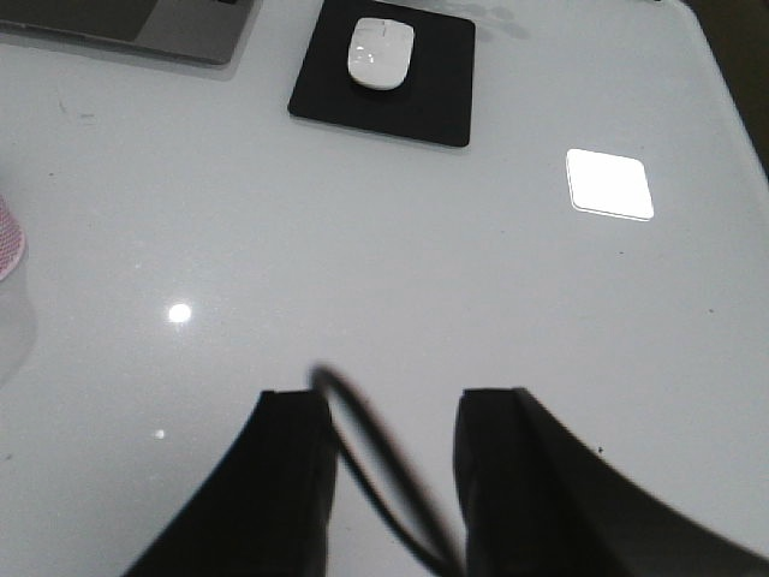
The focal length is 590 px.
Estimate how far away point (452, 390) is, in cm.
38.7
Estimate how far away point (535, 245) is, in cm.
47.2
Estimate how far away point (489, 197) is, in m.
0.497
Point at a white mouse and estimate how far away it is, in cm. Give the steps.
Position in the image: (382, 42)
Opposite edges: (348, 49), (410, 59)
Size in the image = √((410 - 348)² + (59 - 49)²) = 63 px
Actual size ≈ 5.9 cm
Depth = focal length × actual size / size in the image = 590 × 5.9 / 63 = 55.3 cm
